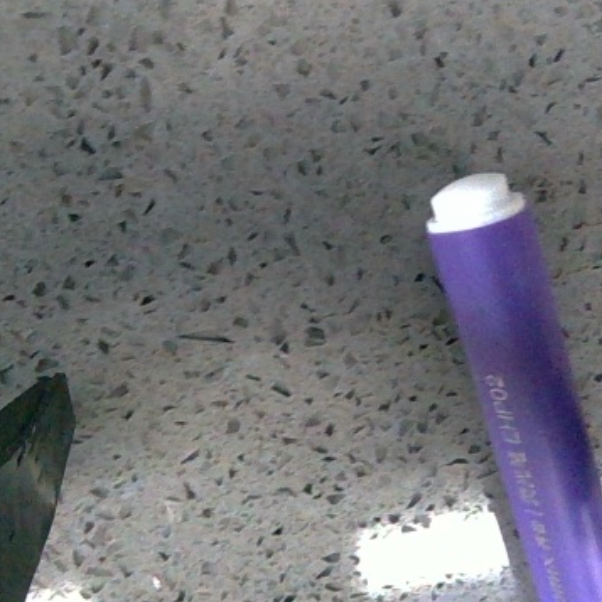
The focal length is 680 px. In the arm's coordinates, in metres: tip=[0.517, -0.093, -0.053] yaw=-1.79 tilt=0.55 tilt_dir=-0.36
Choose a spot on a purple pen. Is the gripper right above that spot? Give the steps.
Purple pen: at (484, 241)
Spot straight below the gripper: (325, 395)
Error right in the image ≈ 0.020 m
Error up in the image ≈ 0.025 m
Image right, in the arm's axes = (cos(yaw), sin(yaw)) = (cos(-1.79), sin(-1.79)) = (-0.217, -0.976)
Image up, in the arm's axes = (-sin(yaw), cos(yaw)) = (0.976, -0.217)
Move = error right × image right + error up × image up = 0.020 × (-0.217, -0.976) + 0.025 × (0.976, -0.217) = (0.020, -0.025) m
New position = tip + move = (0.517, -0.093) + (0.020, -0.025) = (0.537, -0.118) m
Length of the move = √(0.020² + (-0.025)²) = 0.032 m
Lined up (within 0.02 m)? 0.032 ≥ 0.02, so no
